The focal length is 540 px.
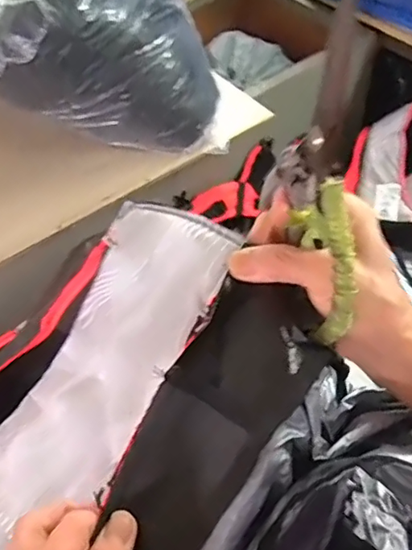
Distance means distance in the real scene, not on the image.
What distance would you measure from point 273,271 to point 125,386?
182 mm

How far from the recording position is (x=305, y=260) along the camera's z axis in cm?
29.6

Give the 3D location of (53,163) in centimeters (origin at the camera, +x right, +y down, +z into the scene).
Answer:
(-26.1, -18.8, 92.8)

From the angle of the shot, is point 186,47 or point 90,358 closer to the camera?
point 90,358

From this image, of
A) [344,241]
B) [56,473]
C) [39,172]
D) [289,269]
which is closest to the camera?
[344,241]

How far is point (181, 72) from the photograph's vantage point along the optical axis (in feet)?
2.823

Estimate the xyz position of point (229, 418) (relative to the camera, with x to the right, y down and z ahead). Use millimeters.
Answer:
(13, 78, 288)

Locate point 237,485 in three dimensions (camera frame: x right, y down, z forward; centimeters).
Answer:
(1.7, 11.0, 27.3)

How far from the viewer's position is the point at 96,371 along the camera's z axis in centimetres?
49.5

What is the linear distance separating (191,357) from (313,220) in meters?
0.101

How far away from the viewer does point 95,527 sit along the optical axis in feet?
0.909

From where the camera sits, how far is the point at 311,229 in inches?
11.56

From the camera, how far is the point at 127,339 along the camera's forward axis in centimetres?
44.1

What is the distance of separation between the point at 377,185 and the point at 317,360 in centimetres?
77.9

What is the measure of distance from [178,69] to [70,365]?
52.1 cm

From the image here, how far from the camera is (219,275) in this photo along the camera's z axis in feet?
1.058

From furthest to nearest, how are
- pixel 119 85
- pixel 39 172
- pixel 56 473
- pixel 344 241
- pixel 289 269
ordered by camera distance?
pixel 39 172, pixel 119 85, pixel 56 473, pixel 289 269, pixel 344 241

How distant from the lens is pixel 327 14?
119.6cm

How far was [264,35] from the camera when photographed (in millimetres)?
1329

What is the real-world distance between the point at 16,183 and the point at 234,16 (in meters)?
0.757

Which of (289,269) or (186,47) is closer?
(289,269)

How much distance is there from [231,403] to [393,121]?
89.3cm
